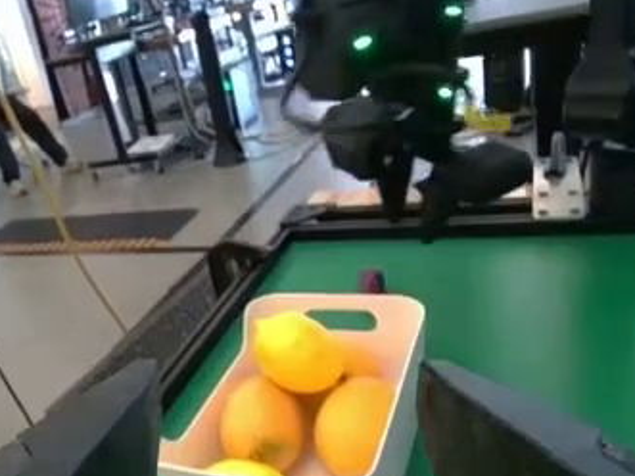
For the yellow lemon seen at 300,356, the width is 59 mm.
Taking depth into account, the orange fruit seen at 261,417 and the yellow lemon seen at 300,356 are 48 mm apart.
